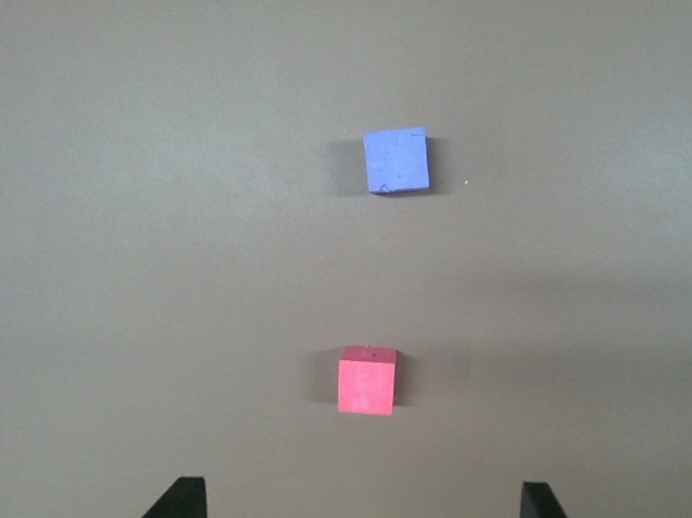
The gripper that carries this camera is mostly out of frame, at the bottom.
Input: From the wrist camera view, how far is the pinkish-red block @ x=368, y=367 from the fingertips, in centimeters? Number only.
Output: 41.1
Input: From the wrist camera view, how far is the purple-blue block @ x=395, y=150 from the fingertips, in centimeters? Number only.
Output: 42.9
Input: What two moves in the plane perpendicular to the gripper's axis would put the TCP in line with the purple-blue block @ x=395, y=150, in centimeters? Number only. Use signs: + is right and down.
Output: 0.7, -18.9
